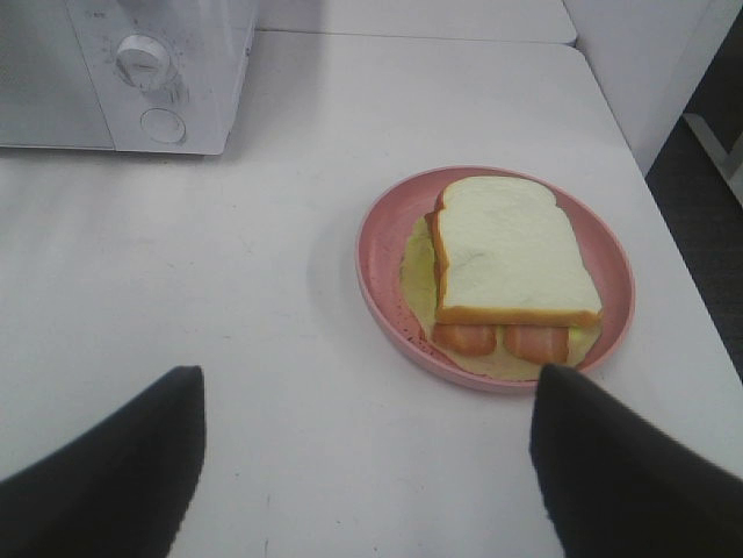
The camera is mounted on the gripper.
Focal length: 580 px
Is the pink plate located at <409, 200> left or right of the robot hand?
right
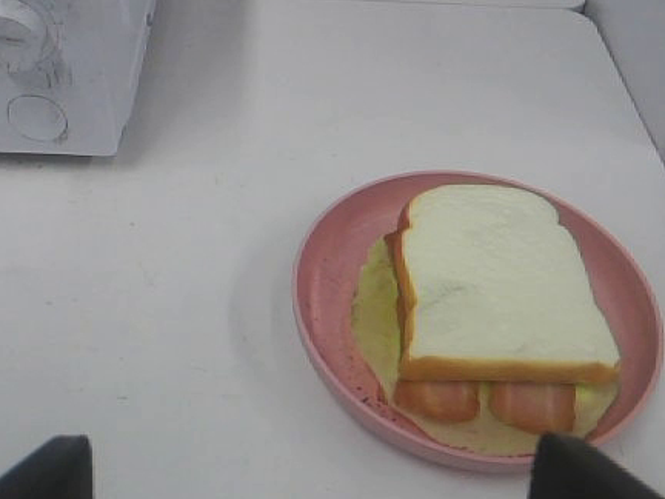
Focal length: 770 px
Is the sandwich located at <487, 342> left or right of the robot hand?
right
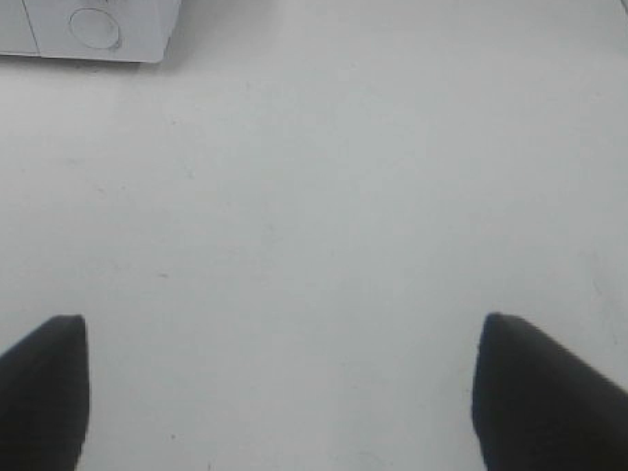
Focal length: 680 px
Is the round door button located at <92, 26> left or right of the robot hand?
left
